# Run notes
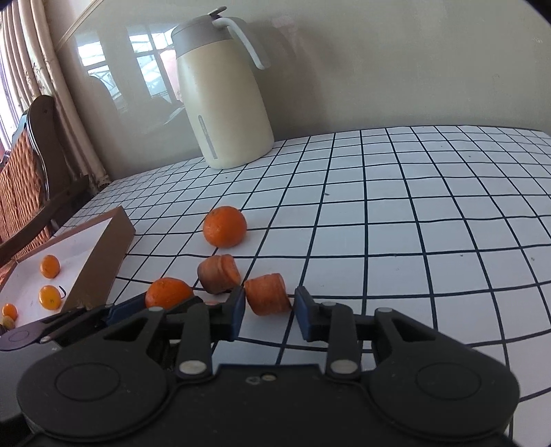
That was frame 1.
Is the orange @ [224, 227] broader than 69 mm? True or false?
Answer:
False.
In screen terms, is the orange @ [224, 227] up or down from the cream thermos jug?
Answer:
Down.
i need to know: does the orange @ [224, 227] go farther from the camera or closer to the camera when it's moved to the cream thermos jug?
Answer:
Farther.
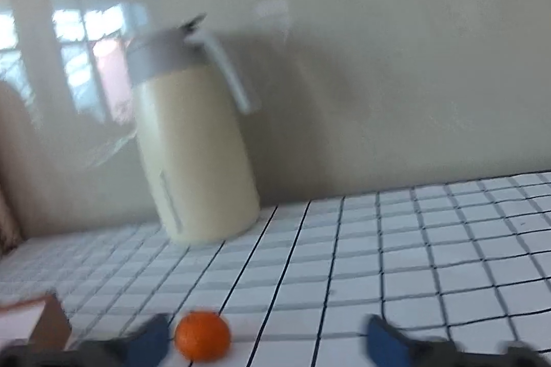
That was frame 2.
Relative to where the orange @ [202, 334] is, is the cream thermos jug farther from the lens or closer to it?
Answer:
Farther.
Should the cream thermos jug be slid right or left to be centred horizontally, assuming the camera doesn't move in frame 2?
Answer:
Right.
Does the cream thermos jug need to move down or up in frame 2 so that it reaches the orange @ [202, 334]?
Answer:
Down.
